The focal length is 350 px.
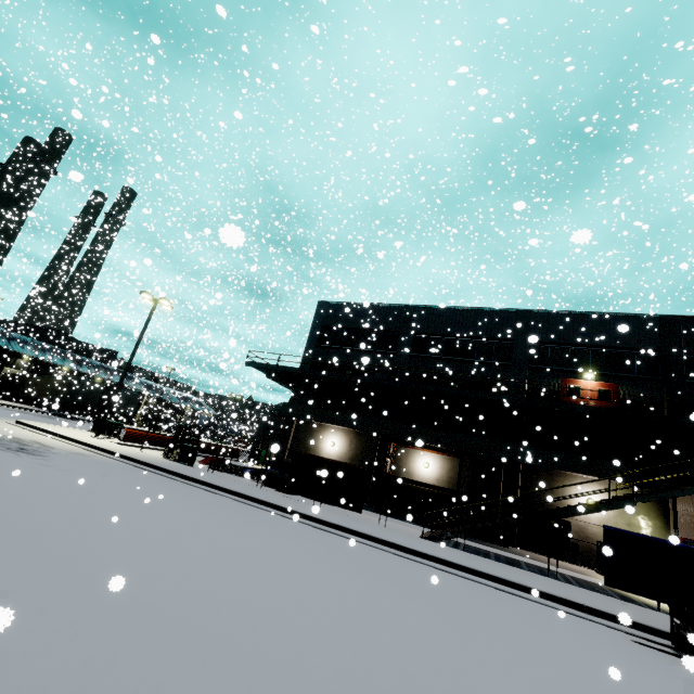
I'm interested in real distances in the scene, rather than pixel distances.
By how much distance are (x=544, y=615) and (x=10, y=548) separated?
1125 cm

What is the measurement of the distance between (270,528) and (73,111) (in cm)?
1077

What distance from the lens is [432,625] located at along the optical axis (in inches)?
250

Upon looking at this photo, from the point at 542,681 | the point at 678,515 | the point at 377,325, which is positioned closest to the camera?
the point at 542,681

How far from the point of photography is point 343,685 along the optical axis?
4.02m

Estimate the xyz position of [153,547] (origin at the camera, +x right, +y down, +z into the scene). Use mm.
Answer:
(-3831, 3959, 6867)

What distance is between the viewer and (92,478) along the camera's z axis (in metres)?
11.6

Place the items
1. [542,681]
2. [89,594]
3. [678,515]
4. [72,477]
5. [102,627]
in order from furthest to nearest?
[678,515], [72,477], [542,681], [89,594], [102,627]

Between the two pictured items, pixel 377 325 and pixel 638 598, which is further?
pixel 377 325

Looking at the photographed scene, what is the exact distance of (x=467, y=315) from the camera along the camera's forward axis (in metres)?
25.9

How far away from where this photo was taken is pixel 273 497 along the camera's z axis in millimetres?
15422

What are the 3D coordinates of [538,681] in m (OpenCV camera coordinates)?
(2.88, 5.04, 5.23)

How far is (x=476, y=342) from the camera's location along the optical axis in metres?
25.0

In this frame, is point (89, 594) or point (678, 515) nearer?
point (89, 594)

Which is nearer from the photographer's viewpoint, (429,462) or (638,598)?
(638,598)

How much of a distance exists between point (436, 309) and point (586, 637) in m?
21.4

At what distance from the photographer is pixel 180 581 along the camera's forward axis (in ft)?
18.5

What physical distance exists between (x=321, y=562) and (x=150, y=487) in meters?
7.54

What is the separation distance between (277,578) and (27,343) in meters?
54.1

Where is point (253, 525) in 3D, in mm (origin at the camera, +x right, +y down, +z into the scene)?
(-2857, 5434, 10570)

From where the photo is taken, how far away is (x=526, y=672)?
5422mm

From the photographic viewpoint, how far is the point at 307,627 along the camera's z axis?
17.0ft

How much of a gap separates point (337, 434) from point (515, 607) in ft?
58.8
